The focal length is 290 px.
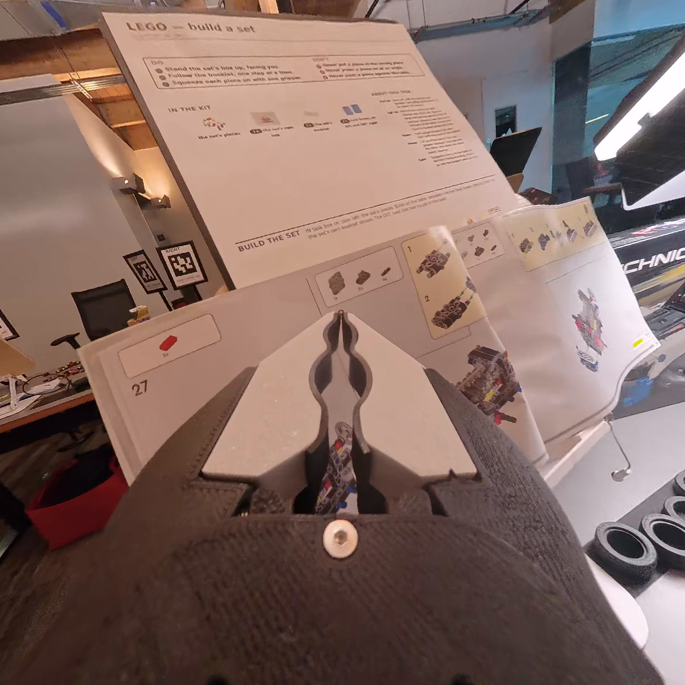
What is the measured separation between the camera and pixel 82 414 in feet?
4.128

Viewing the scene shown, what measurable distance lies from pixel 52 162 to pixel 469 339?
470.3 centimetres

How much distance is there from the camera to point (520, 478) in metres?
0.064

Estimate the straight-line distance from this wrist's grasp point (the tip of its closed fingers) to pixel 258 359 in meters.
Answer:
0.057

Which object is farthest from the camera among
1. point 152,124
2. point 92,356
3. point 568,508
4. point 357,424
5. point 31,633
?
point 31,633

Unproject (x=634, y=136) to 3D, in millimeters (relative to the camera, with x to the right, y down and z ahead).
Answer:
(341, -240, 335)

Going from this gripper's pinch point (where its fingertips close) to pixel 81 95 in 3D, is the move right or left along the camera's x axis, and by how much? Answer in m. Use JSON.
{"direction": "left", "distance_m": 3.494}

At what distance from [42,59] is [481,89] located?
5247 millimetres

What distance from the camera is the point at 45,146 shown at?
3026 millimetres

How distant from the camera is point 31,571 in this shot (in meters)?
1.340

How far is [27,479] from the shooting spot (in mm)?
2001

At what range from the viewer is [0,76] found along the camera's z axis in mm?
2820

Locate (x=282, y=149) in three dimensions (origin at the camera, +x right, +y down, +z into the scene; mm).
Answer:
(-46, -146, 217)

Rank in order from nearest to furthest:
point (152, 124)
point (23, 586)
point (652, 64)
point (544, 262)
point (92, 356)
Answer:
1. point (92, 356)
2. point (152, 124)
3. point (544, 262)
4. point (23, 586)
5. point (652, 64)

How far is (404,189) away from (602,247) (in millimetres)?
261

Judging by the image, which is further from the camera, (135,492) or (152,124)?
(152,124)

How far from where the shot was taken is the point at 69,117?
304.0 centimetres

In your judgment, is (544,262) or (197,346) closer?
(197,346)

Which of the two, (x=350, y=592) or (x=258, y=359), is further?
(x=258, y=359)

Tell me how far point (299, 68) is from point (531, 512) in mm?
340

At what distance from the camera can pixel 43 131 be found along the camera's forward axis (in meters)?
2.995

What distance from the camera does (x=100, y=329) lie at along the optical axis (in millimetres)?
2465

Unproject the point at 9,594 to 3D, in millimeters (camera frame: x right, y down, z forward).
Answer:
(-1452, 1099, 1253)

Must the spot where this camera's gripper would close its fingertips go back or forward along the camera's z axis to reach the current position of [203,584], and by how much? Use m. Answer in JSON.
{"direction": "back", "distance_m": 0.108}

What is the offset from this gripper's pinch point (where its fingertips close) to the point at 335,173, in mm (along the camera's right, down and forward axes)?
(-5, -118, 73)

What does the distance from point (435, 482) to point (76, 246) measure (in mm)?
4608

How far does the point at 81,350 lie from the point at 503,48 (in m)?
6.216
